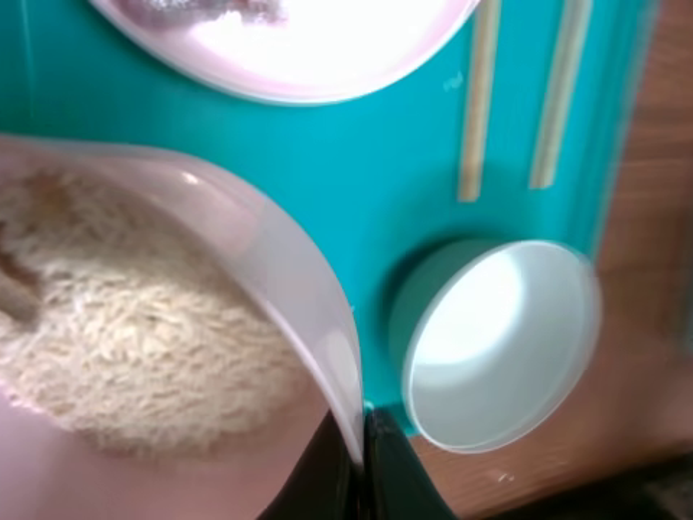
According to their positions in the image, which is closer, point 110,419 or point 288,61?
point 110,419

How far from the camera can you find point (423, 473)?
6.6 cm

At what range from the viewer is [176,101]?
18.9 cm

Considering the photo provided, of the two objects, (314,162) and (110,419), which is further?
(314,162)

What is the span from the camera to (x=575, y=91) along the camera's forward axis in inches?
10.34

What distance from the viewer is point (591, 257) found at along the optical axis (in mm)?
314

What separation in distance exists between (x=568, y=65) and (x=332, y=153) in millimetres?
144

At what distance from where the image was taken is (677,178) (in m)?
0.325

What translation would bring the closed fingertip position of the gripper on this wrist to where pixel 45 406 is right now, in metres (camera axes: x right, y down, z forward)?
(-0.084, 0.006, 0.034)

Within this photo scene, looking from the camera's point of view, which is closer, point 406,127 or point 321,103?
point 321,103

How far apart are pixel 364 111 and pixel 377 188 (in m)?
0.037

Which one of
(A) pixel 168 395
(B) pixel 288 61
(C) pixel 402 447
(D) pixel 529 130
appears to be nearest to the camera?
(C) pixel 402 447

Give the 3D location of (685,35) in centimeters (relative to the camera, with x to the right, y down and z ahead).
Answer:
(21.3, -14.1, 28.6)

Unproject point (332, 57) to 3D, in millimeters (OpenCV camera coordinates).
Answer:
(-6, -86, 200)

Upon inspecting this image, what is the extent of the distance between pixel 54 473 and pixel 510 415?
9.21 inches

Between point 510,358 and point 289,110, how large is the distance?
0.654 ft

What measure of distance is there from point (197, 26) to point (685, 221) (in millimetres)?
357

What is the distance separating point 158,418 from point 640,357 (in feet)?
1.251

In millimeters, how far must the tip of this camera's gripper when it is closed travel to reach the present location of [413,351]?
122

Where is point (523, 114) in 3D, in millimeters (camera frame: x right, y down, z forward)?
(97, -80, 254)

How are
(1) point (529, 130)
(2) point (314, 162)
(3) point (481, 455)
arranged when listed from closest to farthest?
(2) point (314, 162) → (1) point (529, 130) → (3) point (481, 455)

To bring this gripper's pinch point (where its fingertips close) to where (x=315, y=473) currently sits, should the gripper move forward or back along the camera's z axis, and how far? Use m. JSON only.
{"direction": "back", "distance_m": 0.030}

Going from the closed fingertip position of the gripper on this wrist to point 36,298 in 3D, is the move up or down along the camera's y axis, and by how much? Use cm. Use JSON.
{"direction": "up", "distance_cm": 2.5}

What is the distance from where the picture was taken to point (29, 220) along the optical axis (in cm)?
10.8

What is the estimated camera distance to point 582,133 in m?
0.275

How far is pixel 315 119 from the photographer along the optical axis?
8.33 inches

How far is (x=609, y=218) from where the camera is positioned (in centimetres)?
30.9
